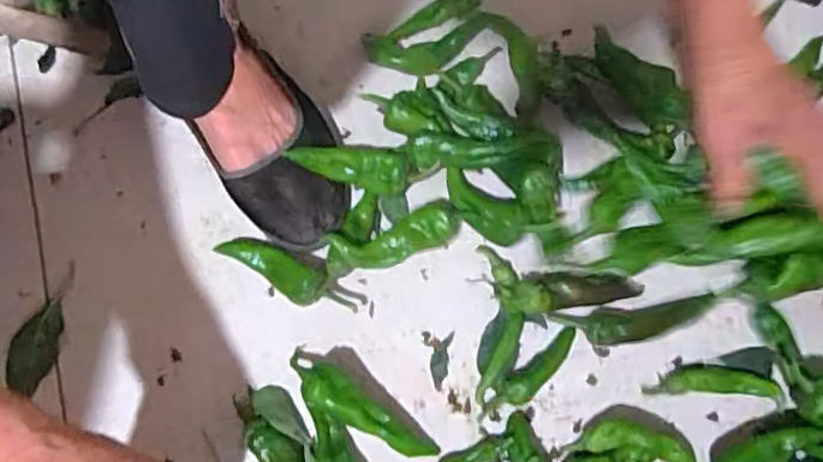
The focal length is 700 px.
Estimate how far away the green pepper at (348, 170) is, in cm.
50.4
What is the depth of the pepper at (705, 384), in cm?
46.9
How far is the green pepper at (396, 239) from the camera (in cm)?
50.2
